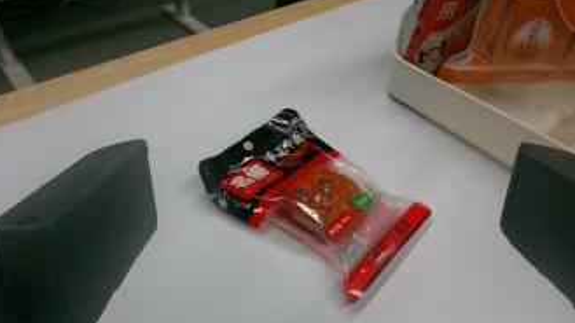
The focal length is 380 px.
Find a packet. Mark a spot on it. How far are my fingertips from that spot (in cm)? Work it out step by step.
Where the fingertips would meet: pixel (320, 158), depth ≈ 10.8 cm
Packet: pixel (282, 180), depth ≈ 28.8 cm
Ahead = object depth - fingertip depth = 28.8 - 10.8 = 18.0 cm
Right of the fingertips ≈ -2.1 cm
Down from the fingertips ≈ 0.9 cm
Straight-line distance = sqrt(ahead^2 + right^2 + down^2) = sqrt(18.0^2 + (-2.1)^2 + 0.9^2) = 18.1 cm
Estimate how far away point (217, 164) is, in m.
0.293
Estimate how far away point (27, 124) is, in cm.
32.4
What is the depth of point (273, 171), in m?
0.300
